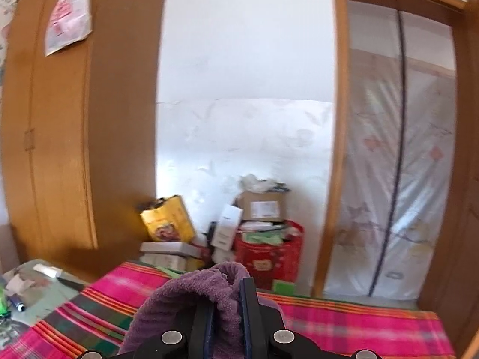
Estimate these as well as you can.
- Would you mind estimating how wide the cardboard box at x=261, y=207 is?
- 5.0 inches
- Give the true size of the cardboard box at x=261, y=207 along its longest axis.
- 8.5 inches
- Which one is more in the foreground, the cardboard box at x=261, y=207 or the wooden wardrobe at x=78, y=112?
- the wooden wardrobe
